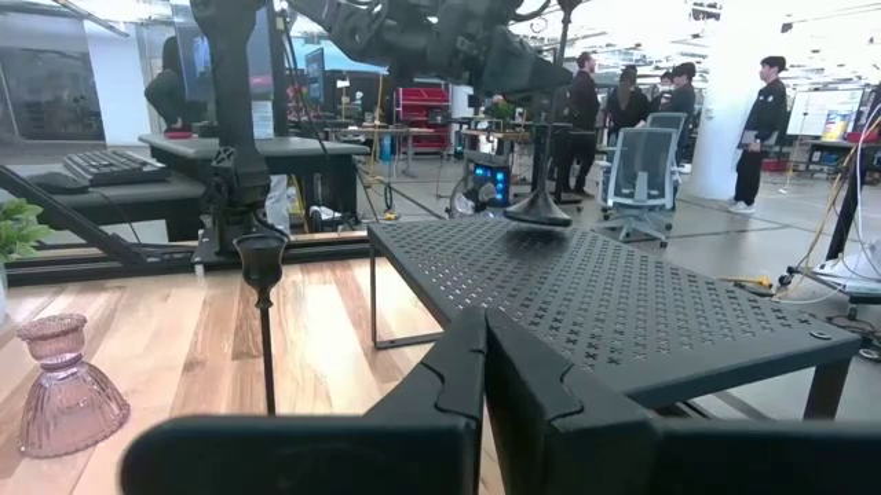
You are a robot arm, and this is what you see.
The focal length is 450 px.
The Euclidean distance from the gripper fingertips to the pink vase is 0.379 metres.
